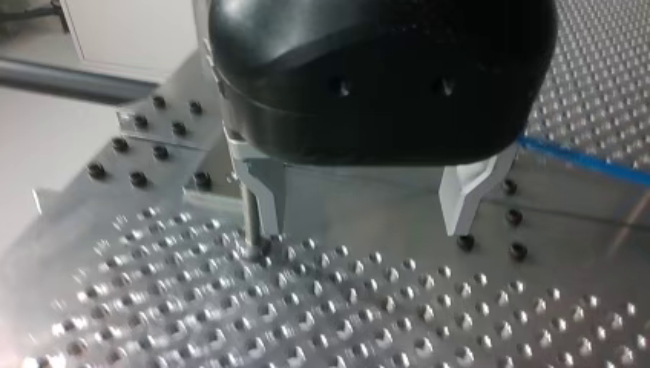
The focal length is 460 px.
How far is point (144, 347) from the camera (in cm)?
22.6
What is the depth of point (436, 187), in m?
0.323
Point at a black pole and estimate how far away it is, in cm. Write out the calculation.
Location: (25, 75)
Opposite edges: (74, 98), (79, 71)
Apparent size = √((79 − 74)² + (98 − 71)²) = 27 px
Physical size ≈ 2.7 cm
Depth = focal length × physical size ÷ apparent size = 460 × 2.7 ÷ 27 = 46.0 cm
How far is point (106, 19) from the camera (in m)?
1.599
